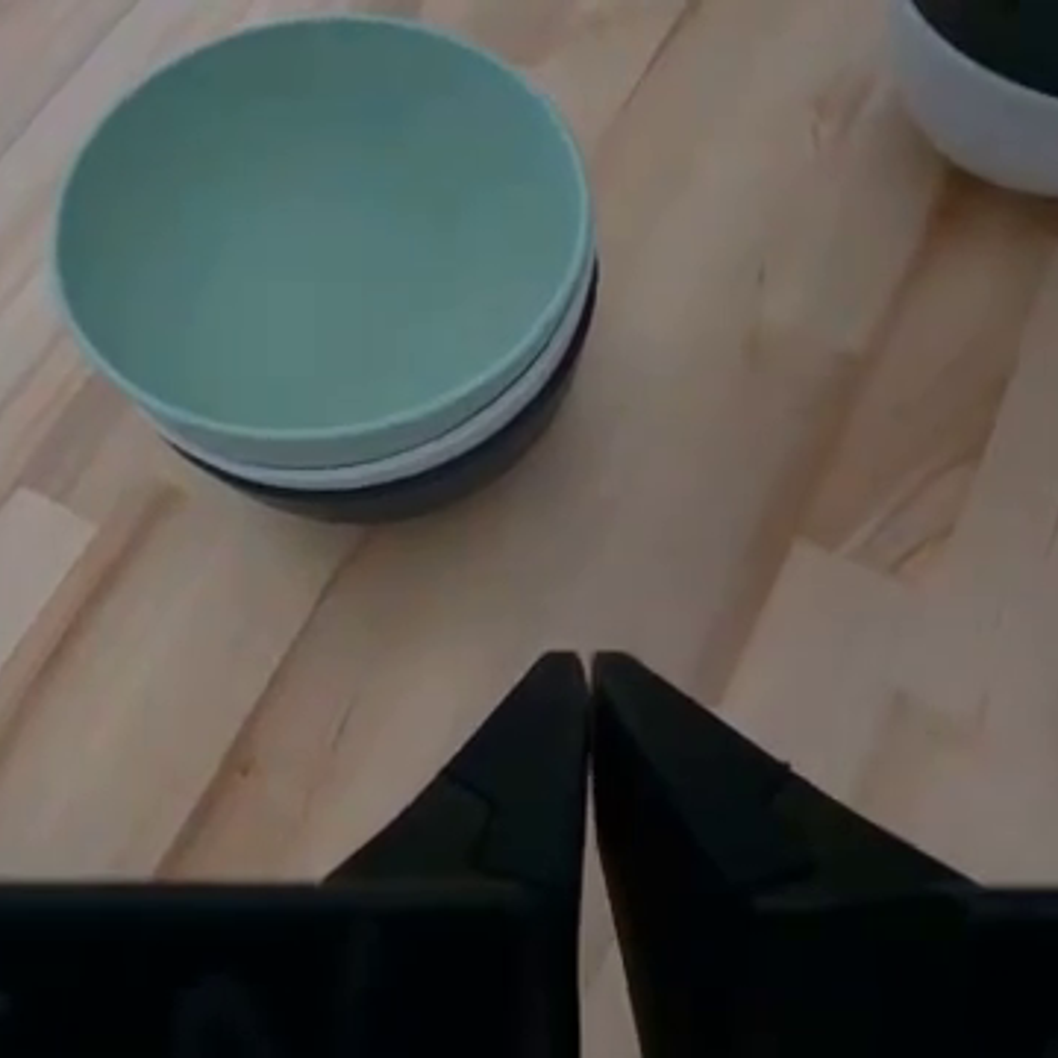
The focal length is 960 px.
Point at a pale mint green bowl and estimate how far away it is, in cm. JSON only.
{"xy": [330, 221], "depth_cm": 31.7}
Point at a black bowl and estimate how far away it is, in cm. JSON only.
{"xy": [407, 498], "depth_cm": 27.9}
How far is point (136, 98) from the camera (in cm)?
28.3
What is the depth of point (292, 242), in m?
0.32
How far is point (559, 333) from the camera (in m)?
0.26
